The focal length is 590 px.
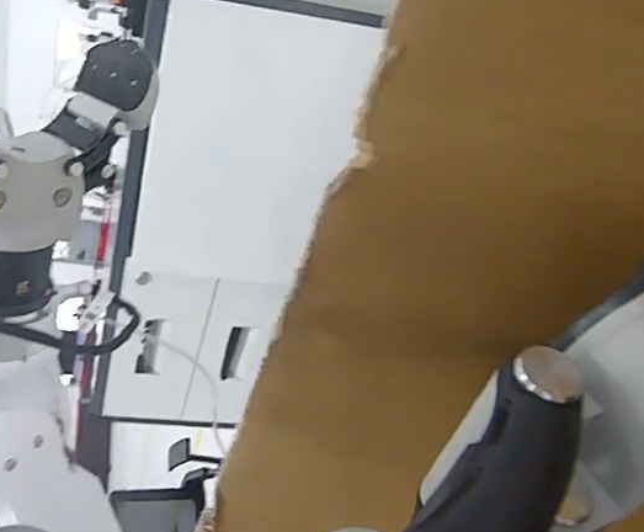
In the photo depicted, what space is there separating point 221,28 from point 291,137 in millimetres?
162

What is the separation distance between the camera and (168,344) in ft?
2.77

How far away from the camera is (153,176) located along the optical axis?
67.8 cm

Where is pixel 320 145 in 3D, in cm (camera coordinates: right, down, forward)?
(-0.2, -13.3, 73.8)

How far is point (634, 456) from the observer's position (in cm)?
9.7

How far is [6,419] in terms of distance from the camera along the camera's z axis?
0.31 m

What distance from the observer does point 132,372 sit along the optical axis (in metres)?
0.87

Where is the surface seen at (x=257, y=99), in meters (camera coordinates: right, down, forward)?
(-0.072, -0.178, 0.674)

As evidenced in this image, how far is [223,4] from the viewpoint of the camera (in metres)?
0.59

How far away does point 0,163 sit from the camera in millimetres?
255

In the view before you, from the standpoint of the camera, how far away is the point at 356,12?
2.192ft

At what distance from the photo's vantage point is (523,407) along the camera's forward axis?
92 millimetres

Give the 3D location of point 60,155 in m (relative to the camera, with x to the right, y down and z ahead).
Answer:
(-0.131, -0.048, 0.281)
